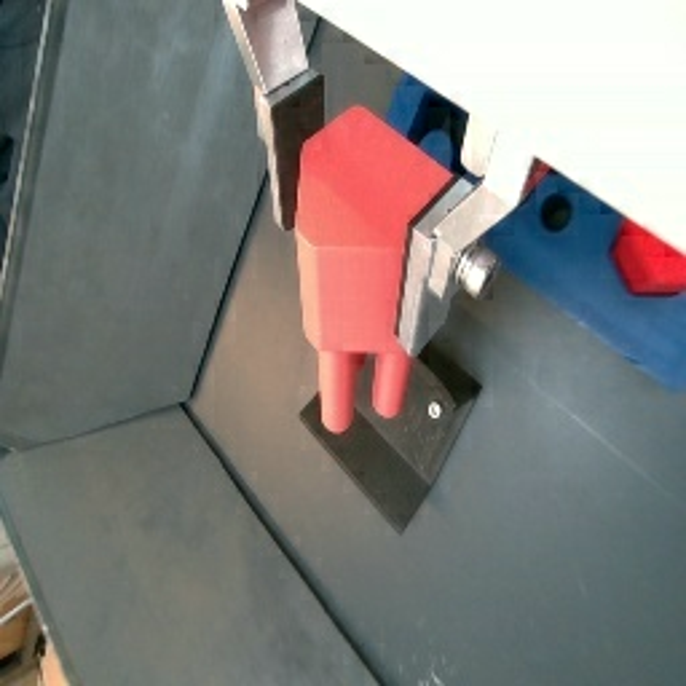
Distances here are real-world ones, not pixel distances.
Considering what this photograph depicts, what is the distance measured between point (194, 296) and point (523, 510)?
0.366 metres

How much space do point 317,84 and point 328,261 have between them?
0.157ft

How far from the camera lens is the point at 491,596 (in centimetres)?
33.5

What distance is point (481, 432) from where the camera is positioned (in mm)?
336

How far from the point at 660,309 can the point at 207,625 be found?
1.382 ft

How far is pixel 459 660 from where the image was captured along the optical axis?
0.351 meters

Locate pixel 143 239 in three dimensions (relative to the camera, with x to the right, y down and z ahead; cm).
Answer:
(-20.6, -8.3, 44.6)

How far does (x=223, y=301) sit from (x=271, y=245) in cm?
8.5

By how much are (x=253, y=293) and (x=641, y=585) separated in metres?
0.385

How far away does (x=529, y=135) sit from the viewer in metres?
0.068

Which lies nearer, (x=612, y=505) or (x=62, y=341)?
(x=612, y=505)

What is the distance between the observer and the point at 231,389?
0.482 meters

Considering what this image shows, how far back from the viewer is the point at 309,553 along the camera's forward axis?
0.431 meters

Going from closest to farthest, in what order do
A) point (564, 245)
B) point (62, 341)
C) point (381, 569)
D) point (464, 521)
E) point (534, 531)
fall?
point (564, 245)
point (534, 531)
point (464, 521)
point (381, 569)
point (62, 341)

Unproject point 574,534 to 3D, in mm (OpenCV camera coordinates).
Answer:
(175, 105, 303)

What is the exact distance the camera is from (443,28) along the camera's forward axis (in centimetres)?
7.2

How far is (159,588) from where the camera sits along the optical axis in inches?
16.86

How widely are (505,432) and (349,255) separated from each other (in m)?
0.255

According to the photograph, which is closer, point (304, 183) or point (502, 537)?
point (304, 183)

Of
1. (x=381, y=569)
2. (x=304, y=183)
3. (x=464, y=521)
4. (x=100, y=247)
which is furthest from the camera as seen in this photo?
(x=100, y=247)

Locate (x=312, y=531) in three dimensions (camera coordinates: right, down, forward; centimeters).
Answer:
(-2.4, 14.5, 42.8)

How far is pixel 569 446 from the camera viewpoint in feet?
0.994

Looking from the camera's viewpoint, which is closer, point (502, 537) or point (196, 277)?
point (502, 537)
